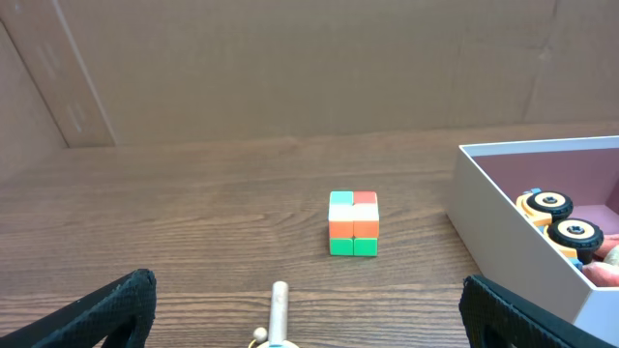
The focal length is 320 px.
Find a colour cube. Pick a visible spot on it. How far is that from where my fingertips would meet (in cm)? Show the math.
Where the fingertips would meet: pixel (308, 285), depth ≈ 9.5 cm
Colour cube: pixel (353, 206), depth ≈ 32.0 cm
Ahead = object depth - fingertip depth = 32.0 - 9.5 = 22.5 cm
Right of the fingertips ≈ 4.4 cm
Down from the fingertips ≈ -0.2 cm
Total distance = √(ahead² + right² + down²) = √(22.5² + 4.4² + (-0.2)²) = 22.9 cm
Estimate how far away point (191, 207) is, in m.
0.43
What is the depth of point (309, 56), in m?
0.53
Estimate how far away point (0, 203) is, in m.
0.48
